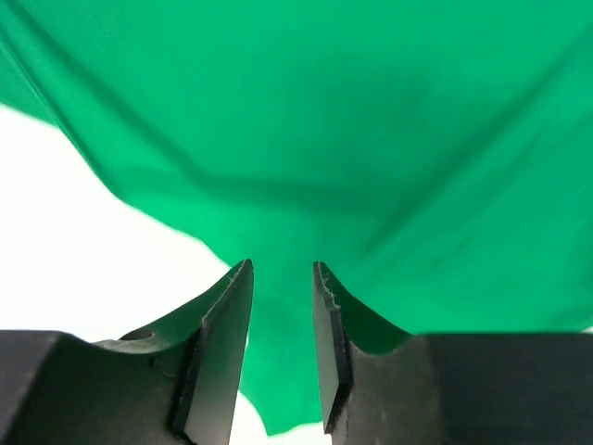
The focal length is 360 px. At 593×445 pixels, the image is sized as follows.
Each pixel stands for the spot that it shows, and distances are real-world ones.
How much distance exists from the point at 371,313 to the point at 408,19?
17.3 cm

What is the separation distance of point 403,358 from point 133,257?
307 millimetres

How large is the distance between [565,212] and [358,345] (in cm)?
19.9

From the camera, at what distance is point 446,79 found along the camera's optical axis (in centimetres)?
19.7

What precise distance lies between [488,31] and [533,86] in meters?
0.037

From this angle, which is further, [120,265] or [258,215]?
[120,265]

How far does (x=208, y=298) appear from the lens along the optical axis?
0.329ft

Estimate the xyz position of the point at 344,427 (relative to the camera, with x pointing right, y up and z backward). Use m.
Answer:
(0.009, -0.039, -0.070)

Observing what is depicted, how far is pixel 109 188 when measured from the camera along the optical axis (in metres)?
0.289

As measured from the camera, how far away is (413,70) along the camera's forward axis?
0.201 m

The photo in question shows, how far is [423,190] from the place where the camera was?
22.1 cm

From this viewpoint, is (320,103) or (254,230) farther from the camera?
(254,230)

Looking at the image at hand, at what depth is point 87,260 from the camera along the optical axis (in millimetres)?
325

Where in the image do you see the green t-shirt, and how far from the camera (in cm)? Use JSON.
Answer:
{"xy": [371, 139], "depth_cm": 22.0}

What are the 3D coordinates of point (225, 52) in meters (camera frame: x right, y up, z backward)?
(-0.045, 0.110, -0.226)

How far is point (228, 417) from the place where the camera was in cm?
10.5

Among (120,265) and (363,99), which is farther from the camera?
(120,265)

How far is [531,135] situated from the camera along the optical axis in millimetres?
195
